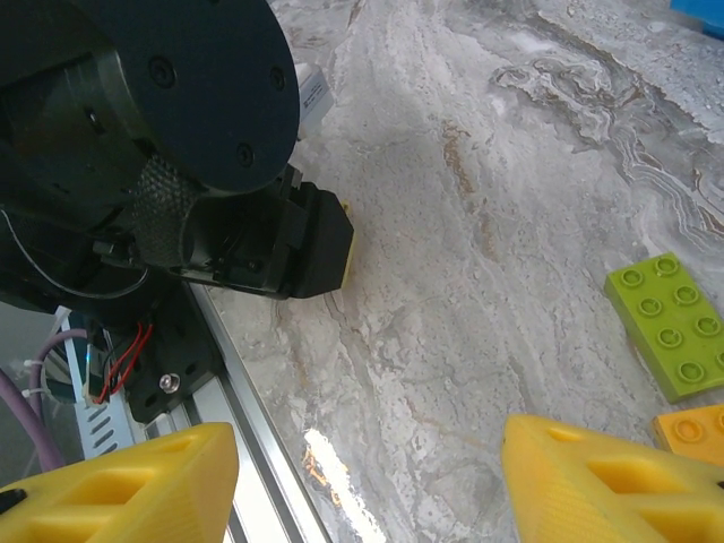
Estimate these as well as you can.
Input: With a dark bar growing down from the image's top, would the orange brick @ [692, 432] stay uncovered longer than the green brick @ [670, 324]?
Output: Yes
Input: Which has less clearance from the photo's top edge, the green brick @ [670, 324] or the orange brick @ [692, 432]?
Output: The green brick
